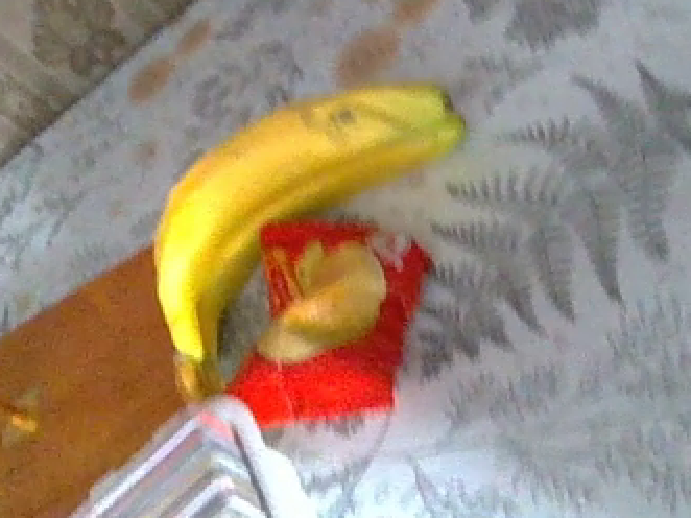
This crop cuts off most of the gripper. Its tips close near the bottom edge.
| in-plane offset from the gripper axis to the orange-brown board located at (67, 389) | 15.5 cm to the left; 18.2 cm down |
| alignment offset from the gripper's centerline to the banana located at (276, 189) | 4.6 cm to the left; 7.5 cm down |
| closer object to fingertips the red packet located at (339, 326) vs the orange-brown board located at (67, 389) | The red packet |
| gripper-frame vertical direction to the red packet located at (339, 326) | Down |
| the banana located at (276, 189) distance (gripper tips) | 27.0 cm |
